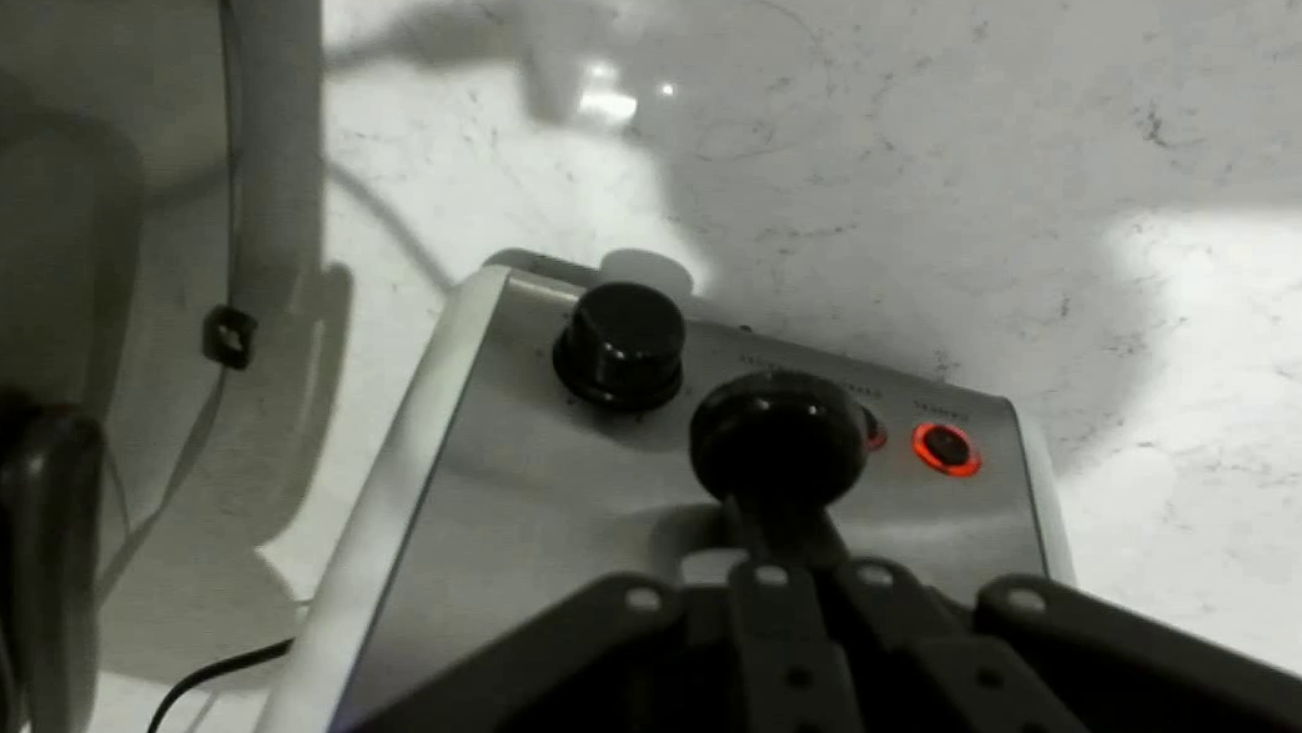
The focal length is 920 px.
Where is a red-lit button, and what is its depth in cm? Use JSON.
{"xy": [945, 448], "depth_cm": 21.0}
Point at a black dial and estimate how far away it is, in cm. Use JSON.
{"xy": [618, 349], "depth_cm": 19.2}
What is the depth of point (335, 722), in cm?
14.6
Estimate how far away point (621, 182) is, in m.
0.23
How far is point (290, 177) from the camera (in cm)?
24.7
